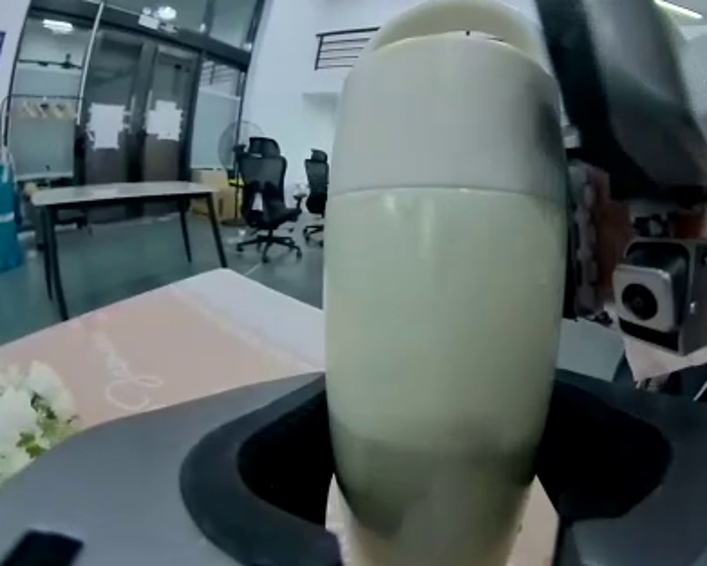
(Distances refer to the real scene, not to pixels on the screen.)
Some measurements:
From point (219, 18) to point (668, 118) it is 5.6 m.
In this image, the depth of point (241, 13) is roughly 3.3 m.
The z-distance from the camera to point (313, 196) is 3.4 m.
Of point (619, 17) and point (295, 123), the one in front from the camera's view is point (619, 17).
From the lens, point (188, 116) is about 3.6 m away.
